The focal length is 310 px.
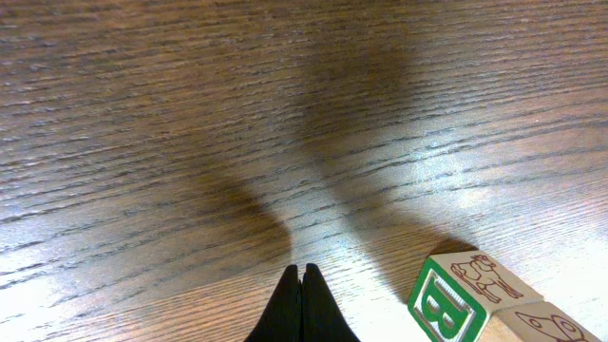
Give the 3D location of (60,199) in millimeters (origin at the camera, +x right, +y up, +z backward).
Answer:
(-56, -6, -70)

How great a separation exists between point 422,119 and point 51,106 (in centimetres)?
9.3

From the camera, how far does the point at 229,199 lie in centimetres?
8.4

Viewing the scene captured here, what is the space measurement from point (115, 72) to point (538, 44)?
0.12m

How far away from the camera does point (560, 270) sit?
0.562ft

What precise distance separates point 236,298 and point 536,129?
12.4 centimetres

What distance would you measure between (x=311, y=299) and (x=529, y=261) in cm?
14.2

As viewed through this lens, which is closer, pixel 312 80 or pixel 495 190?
pixel 312 80

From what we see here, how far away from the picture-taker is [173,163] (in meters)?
0.07

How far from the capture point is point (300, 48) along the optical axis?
7.4cm

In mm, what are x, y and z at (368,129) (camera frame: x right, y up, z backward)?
(18, 12, -90)

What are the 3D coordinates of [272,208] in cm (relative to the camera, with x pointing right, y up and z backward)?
(-1.0, -1.1, -9.0)

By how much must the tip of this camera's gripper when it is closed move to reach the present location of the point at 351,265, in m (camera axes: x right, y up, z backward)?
(0.018, 0.000, -0.017)

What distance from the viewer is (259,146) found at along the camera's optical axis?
0.08m

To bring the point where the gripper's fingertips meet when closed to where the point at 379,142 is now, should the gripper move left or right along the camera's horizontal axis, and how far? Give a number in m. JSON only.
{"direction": "right", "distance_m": 0.023}

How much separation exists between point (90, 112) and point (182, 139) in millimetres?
19

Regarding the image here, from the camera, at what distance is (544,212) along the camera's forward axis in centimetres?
14.0

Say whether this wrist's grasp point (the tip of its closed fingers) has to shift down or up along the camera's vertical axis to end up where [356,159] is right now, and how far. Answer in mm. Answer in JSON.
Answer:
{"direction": "up", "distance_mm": 37}

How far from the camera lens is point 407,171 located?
3.99 inches

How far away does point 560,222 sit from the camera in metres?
0.15

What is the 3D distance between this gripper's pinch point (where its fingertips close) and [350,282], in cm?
2.8

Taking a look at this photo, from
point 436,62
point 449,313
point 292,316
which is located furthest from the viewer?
point 449,313

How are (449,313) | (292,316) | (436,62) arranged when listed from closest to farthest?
(292,316) → (436,62) → (449,313)

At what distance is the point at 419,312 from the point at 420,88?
0.09m

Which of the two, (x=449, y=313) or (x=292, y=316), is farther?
(x=449, y=313)

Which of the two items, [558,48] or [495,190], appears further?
[495,190]

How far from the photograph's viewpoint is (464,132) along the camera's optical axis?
4.04 inches
